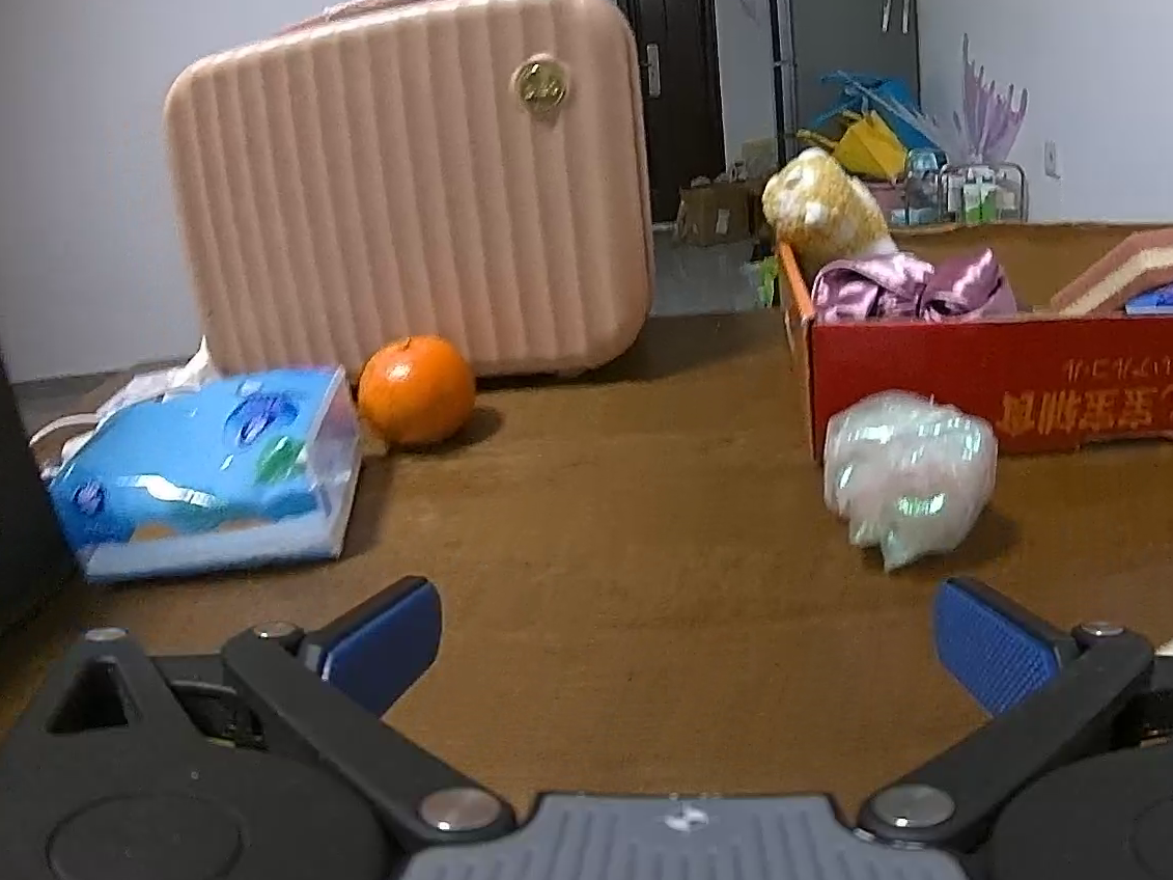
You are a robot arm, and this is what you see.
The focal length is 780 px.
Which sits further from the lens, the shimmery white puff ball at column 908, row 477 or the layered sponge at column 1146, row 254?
The layered sponge.
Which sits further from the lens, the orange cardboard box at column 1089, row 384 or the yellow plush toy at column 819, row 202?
The yellow plush toy.
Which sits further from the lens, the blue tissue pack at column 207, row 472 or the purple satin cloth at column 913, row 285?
The purple satin cloth.
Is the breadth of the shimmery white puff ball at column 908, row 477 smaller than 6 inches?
Yep.
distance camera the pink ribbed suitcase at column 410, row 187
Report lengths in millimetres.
~408 millimetres.
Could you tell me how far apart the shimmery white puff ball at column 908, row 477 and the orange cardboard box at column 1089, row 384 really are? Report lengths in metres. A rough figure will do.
~0.14 metres.
